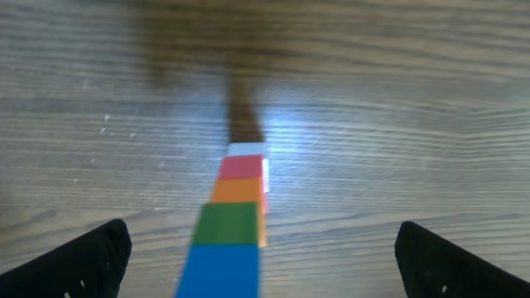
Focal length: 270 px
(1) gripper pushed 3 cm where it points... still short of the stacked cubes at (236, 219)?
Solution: No
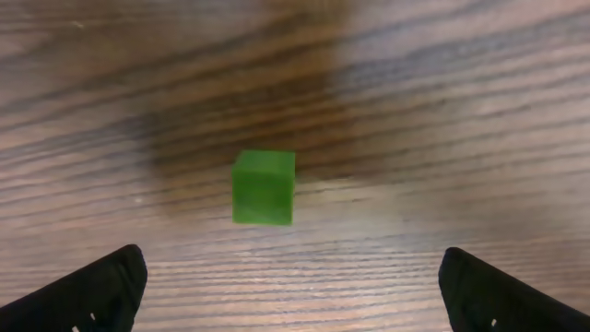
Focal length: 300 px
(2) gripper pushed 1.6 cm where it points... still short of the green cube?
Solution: Yes
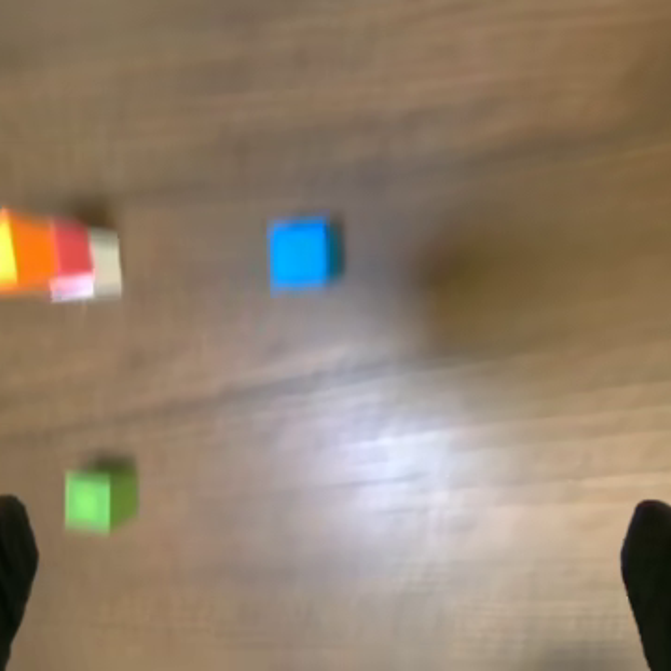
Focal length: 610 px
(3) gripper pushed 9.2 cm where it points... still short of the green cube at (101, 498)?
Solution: Yes
